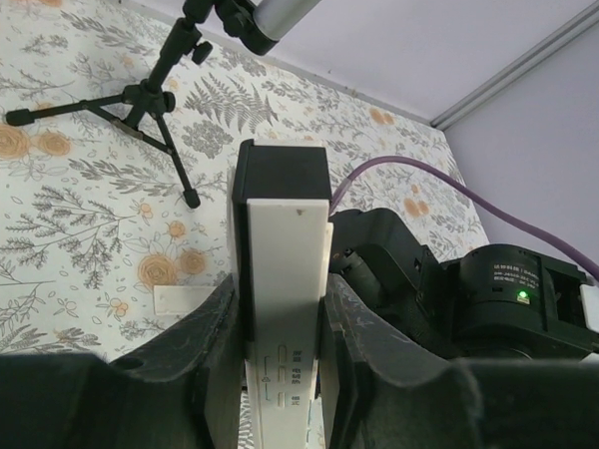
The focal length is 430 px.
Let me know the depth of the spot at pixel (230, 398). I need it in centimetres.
8.9 cm

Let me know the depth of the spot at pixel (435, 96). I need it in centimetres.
95.9 cm

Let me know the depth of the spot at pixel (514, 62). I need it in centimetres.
90.0 cm

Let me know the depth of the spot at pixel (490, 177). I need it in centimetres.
94.8 cm

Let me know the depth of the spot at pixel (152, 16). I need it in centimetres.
58.1 cm

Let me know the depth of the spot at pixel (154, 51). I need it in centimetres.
55.2 cm

